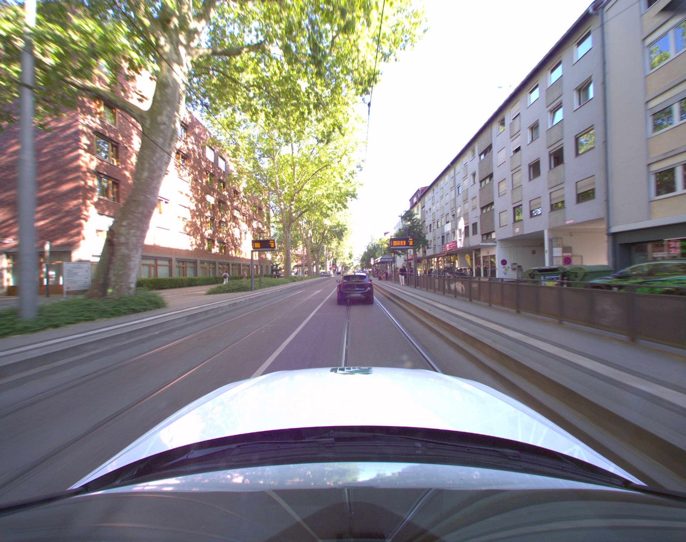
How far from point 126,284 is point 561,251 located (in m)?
23.7

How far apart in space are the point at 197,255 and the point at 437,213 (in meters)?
34.6

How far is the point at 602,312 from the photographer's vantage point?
15.4 ft

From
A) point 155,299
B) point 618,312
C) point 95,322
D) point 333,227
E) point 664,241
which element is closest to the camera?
point 618,312

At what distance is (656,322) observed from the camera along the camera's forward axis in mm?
3881

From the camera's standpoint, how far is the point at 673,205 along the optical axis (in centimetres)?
1076

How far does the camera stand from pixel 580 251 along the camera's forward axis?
57.9 feet

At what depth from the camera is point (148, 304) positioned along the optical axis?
8761mm

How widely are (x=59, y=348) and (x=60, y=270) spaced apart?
2121 cm

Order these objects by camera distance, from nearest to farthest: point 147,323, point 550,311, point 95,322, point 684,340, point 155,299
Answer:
1. point 684,340
2. point 550,311
3. point 147,323
4. point 95,322
5. point 155,299

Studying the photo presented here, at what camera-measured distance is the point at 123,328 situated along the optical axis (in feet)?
19.4

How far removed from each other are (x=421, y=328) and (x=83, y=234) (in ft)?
78.5

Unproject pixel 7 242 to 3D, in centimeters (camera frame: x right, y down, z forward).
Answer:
(-2159, -169, 1628)

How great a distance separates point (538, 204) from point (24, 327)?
25.4m

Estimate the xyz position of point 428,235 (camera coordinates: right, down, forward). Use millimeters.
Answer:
(14331, -5889, 45661)

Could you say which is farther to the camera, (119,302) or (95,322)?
(119,302)

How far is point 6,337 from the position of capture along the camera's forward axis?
18.3 feet

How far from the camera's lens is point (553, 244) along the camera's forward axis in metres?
17.6

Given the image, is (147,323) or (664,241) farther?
(664,241)

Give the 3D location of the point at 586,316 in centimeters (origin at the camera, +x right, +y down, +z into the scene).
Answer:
(467, 90, 501)

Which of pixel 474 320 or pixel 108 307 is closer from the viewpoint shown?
pixel 474 320

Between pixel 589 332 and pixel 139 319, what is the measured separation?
10.8m

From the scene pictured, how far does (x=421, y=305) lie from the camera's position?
865 centimetres
